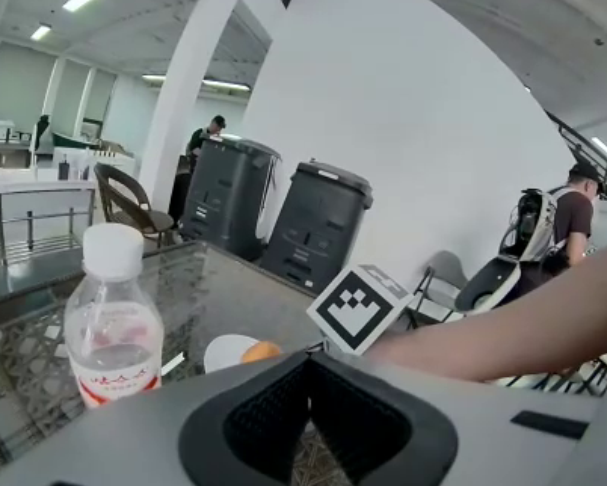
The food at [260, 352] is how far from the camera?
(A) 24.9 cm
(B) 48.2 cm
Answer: A
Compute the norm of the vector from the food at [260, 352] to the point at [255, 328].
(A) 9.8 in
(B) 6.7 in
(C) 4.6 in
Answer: B
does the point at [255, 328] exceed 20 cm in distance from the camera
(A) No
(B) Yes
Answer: B
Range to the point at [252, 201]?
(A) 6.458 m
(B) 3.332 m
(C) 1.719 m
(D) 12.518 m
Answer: C
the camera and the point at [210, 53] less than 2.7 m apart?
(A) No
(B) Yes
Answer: B
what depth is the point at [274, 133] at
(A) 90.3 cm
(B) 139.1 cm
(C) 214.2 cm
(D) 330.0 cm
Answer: C
